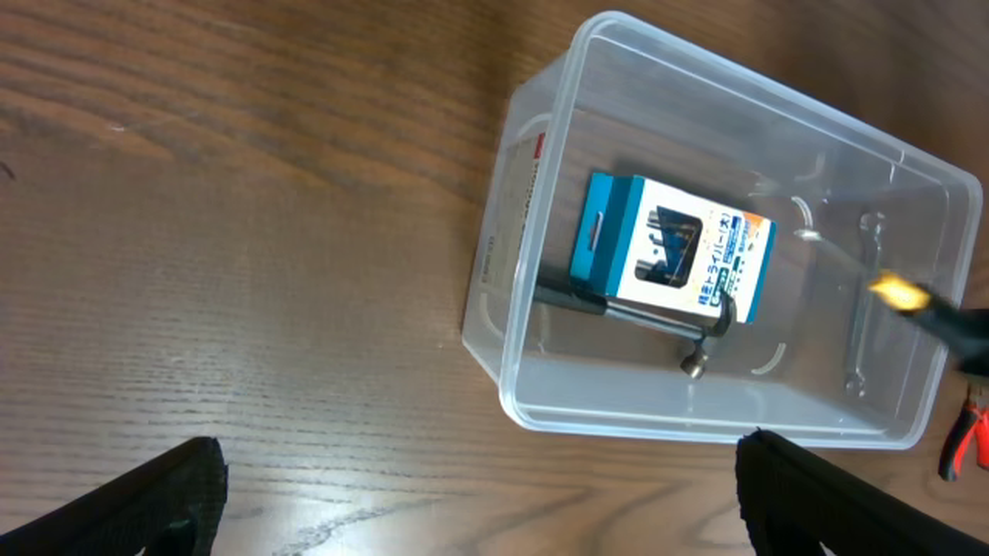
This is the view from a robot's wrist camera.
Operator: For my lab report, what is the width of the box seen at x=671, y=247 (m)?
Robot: 0.074 meters
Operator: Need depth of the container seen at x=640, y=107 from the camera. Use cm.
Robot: 31.4 centimeters
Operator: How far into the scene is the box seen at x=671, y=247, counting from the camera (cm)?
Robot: 32.1 centimeters
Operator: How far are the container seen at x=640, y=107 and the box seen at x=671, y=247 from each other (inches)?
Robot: 3.6 inches
